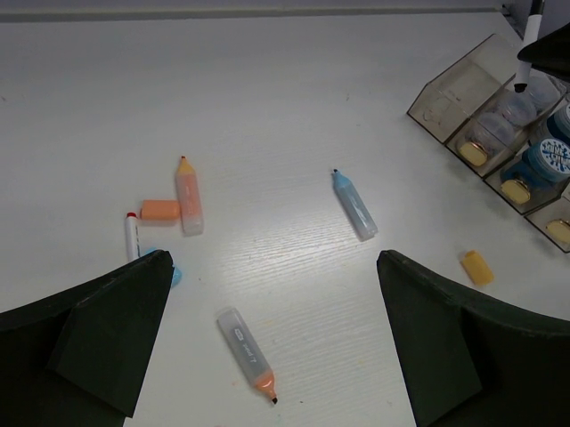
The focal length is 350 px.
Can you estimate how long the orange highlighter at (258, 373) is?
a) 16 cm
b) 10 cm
b
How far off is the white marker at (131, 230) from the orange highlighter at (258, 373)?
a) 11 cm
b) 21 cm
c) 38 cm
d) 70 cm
b
